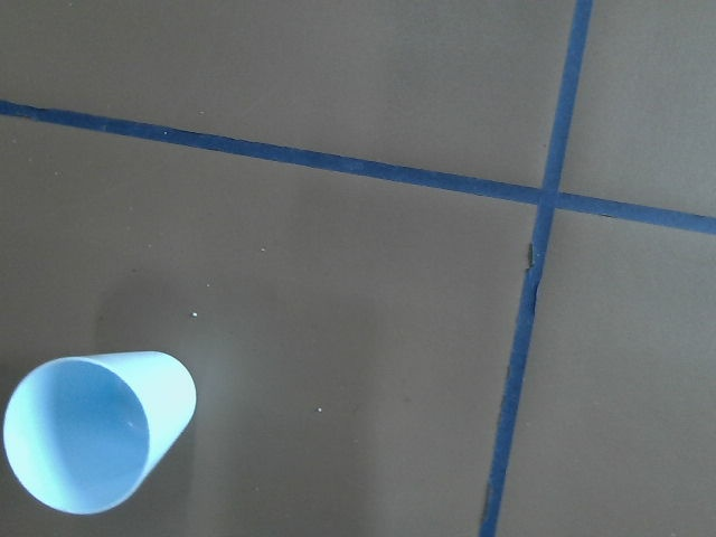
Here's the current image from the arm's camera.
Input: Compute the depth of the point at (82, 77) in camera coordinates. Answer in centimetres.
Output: around 33.9 centimetres
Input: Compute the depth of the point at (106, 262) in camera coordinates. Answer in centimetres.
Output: around 33.8 centimetres
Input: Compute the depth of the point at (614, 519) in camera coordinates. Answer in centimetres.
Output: around 31.5 centimetres
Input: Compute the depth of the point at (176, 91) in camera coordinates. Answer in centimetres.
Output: around 33.4 centimetres
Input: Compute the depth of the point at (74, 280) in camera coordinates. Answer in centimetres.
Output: around 33.9 centimetres
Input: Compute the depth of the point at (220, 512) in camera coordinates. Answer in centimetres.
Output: around 33.3 centimetres
